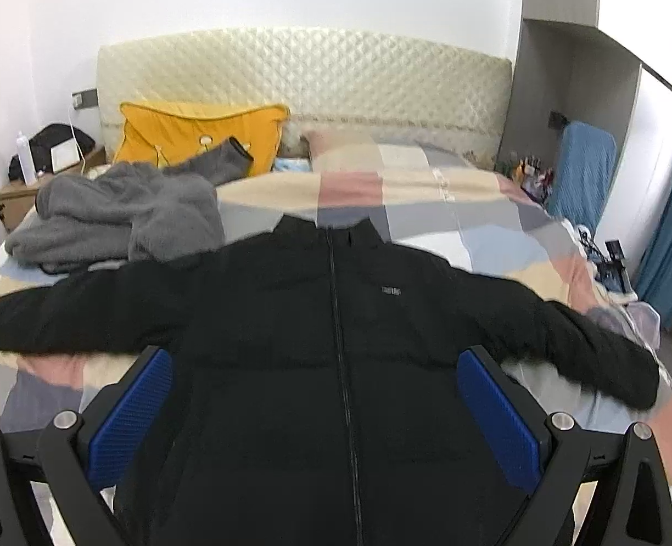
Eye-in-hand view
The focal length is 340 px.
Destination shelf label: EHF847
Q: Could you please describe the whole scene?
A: A black zip-up jacket is spread out flat with its sleeves stretched to the sides, and two gripper fingers with blue pads reach in from the lower corners. Behind it are a crumpled grey item, pillows and a padded cream headboard. Shelving and a blue cloth are visible on the right.
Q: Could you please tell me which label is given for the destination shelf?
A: The label is EHF847.
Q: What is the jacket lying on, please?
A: It is lying on a bed with a multicoloured checked cover.
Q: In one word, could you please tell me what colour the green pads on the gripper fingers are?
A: Blue
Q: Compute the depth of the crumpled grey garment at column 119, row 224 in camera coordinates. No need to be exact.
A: The camera is separated from the crumpled grey garment at column 119, row 224 by 654 mm.
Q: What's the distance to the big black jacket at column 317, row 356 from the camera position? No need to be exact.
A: Seen from the camera, the big black jacket at column 317, row 356 lies at a depth of 460 mm.
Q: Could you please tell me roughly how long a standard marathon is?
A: A standard marathon is about 42.2 kilometres long.
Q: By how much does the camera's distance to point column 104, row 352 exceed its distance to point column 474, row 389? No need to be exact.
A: The depth of point column 104, row 352 exceeds that of point column 474, row 389 by 339 mm.
